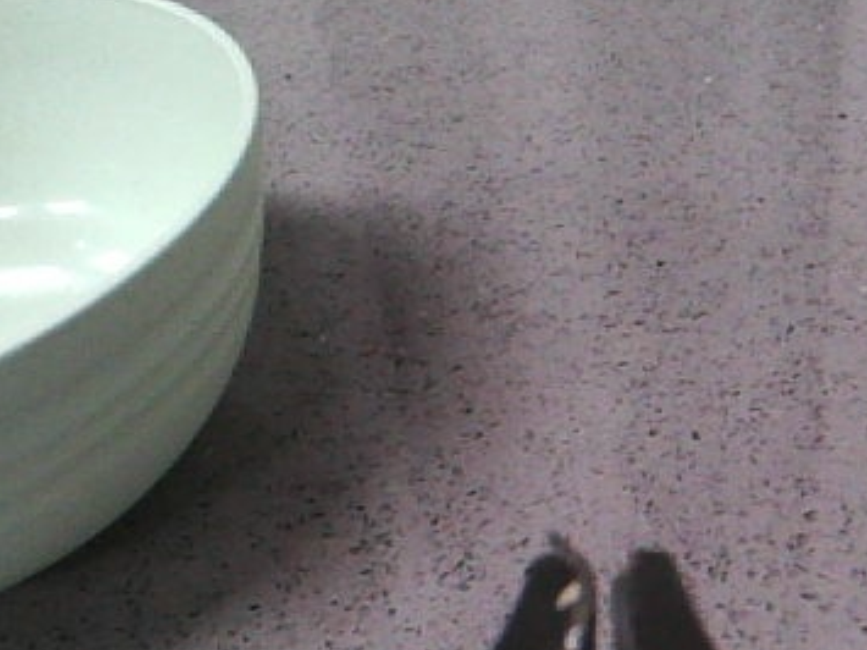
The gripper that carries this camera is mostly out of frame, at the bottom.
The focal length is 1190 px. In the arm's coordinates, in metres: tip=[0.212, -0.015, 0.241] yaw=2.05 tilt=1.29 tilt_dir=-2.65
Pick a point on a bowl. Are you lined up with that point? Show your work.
Bowl: at (32, 184)
Where the gripper would land if it went straight down: below the image
Offset right in the image: about -0.169 m
Offset up in the image: about 0.240 m
Image right, in the arm's axes = (cos(yaw), sin(yaw)) = (cos(2.05), sin(2.05)) = (-0.461, 0.887)
Image up, in the arm's axes = (-sin(yaw), cos(yaw)) = (-0.887, -0.461)
Move = offset right * image right + offset up * image up = -0.169 * (-0.461, 0.887) + 0.240 * (-0.887, -0.461) = (-0.135, -0.261) m
Target = tip + move = (0.212, -0.015) + (-0.135, -0.261) = (0.077, -0.276) m
Length of the move = sqrt((-0.135)^2 + (-0.261)^2) = 0.294 m
Lined up (within 0.02 m)? 0.294 >= 0.02, so no
